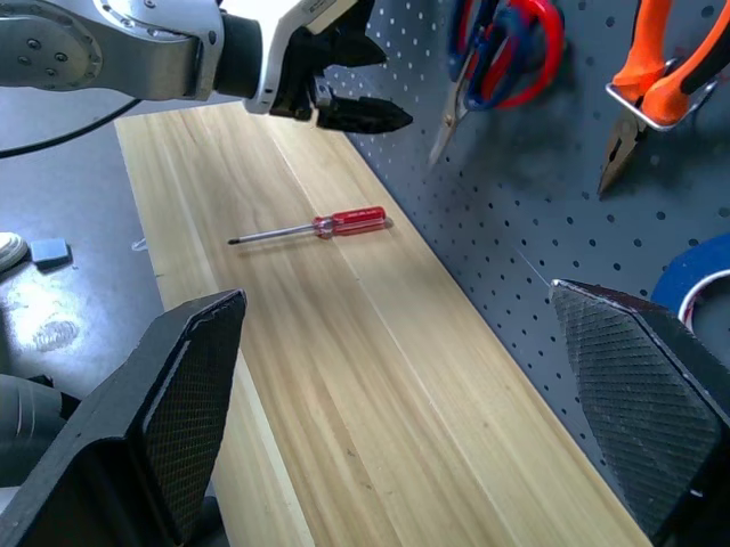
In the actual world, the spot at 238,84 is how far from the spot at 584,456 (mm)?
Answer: 415 millimeters.
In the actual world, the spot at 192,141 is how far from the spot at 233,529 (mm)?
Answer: 474 millimeters.
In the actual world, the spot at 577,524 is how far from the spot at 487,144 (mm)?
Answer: 321 millimeters.
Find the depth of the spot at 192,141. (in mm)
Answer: 592 millimeters.
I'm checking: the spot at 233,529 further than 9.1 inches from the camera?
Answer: Yes.
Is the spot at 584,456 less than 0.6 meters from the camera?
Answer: Yes.
